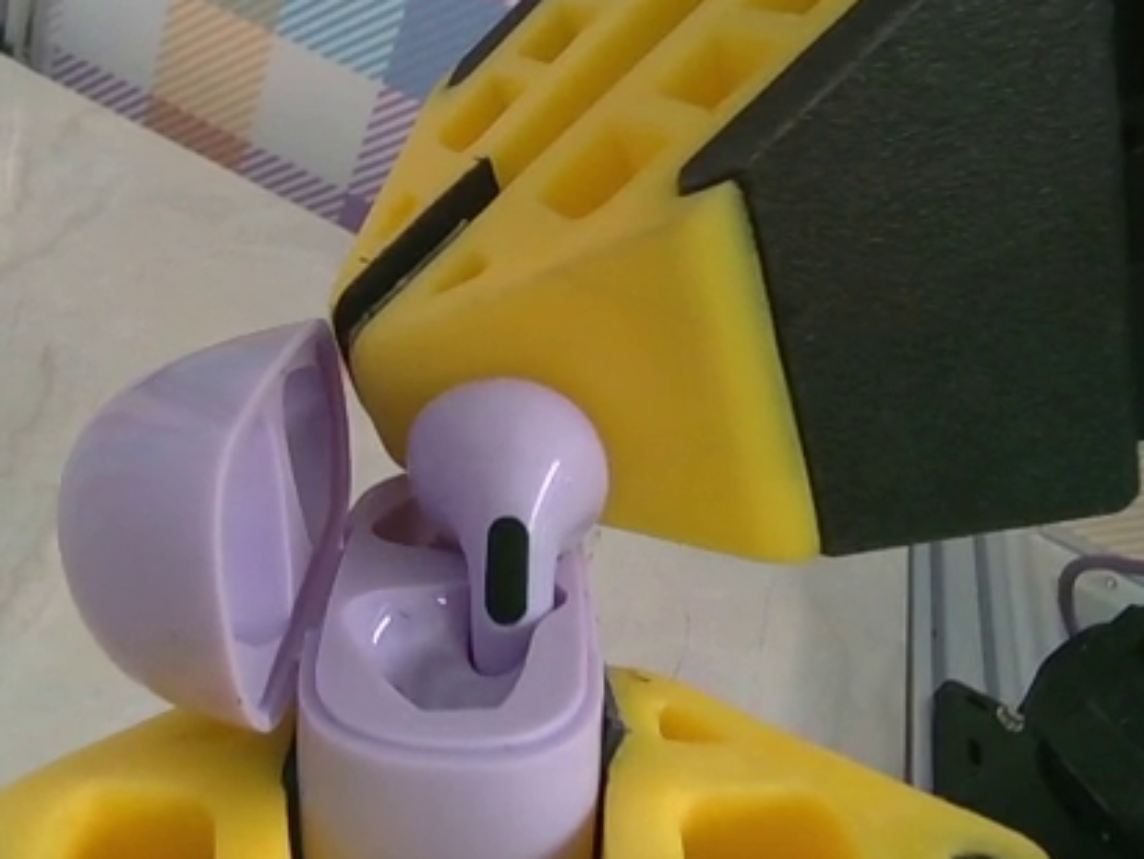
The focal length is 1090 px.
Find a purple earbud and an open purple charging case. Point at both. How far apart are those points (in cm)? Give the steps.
Purple earbud: at (502, 497), depth ≈ 8.0 cm
Open purple charging case: at (433, 732), depth ≈ 6.4 cm
Offset across the image ≈ 1.3 cm
Depth offset = 8.0 - 6.4 = 1.6 cm
Distance = √(offset across the image² + depth offset²) = √(1.3² + 1.6²) = 2.1 cm
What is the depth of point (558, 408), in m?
0.08
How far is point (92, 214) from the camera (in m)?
0.65
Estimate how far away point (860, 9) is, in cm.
7.7
